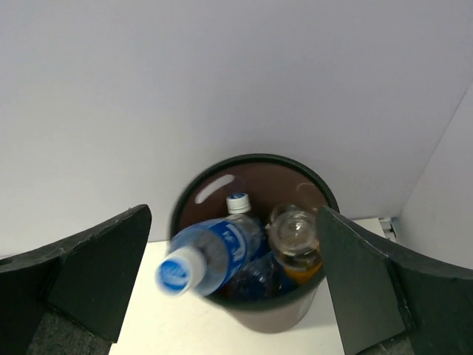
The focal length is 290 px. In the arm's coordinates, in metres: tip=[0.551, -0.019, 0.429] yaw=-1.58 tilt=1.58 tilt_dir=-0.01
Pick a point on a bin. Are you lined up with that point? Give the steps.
Bin: at (244, 310)
Going straight down, the gripper lands at: (264, 308)
Error right in the picture ≈ -0.019 m
Error up in the picture ≈ -0.001 m
Picture right, in the arm's axes = (cos(yaw), sin(yaw)) = (cos(-1.58), sin(-1.58)) = (-0.009, -1.000)
Picture up, in the arm's axes = (-sin(yaw), cos(yaw)) = (1.000, -0.009)
Move = error right · picture right + error up · picture up = -0.019 · (-0.009, -1.000) + (-0.001) · (1.000, -0.009) = (-0.001, 0.019) m
New position = tip + move = (0.551, -0.019) + (-0.001, 0.019) = (0.550, 0.000) m
Length of the move = √((-0.001)² + 0.019²) = 0.019 m
Lined up (within 0.02 m)? 0.019 < 0.02, so yes
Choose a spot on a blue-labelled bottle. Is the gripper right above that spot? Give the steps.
Blue-labelled bottle: at (211, 255)
Going straight down, the gripper lands at: (264, 308)
Error right in the picture ≈ -0.034 m
Error up in the picture ≈ 0.021 m
Picture right, in the arm's axes = (cos(yaw), sin(yaw)) = (cos(-1.58), sin(-1.58)) = (-0.009, -1.000)
Picture up, in the arm's axes = (-sin(yaw), cos(yaw)) = (1.000, -0.009)
Move = error right · picture right + error up · picture up = -0.034 · (-0.009, -1.000) + 0.021 · (1.000, -0.009) = (0.021, 0.034) m
New position = tip + move = (0.551, -0.019) + (0.021, 0.034) = (0.572, 0.015) m
Length of the move = √(0.021² + 0.034²) = 0.040 m
Lined up (within 0.02 m)? 0.040 ≥ 0.02, so no
